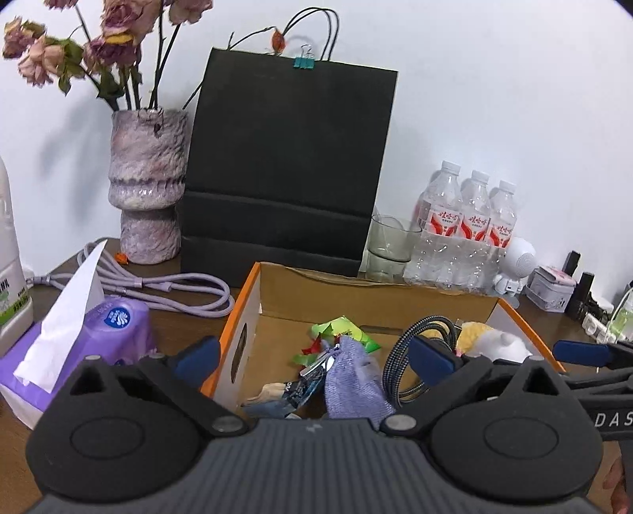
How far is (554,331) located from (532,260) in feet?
0.49

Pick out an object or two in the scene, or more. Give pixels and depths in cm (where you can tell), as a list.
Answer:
- orange-edged cardboard box (253, 293)
- lilac knitted cloth (354, 386): 21.3 cm

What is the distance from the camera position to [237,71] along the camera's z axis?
0.31 meters

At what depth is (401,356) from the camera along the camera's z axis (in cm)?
22.9

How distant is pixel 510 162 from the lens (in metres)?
0.45

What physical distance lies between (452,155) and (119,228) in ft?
2.12

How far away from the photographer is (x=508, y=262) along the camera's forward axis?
1.575 feet

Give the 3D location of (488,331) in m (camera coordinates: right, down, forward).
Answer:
(0.178, 0.068, 0.261)

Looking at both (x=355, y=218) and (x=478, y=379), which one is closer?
(x=478, y=379)

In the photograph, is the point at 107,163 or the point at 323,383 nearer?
the point at 323,383

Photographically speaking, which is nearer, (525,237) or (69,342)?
(69,342)

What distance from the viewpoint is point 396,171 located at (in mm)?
473

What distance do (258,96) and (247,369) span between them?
32.1 centimetres

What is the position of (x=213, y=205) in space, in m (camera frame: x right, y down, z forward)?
(-0.133, -0.080, 0.370)

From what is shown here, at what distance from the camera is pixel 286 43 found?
377mm

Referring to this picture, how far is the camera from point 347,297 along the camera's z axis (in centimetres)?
34.3

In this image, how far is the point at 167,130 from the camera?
34.6 cm

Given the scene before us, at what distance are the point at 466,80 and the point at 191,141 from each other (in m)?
0.46
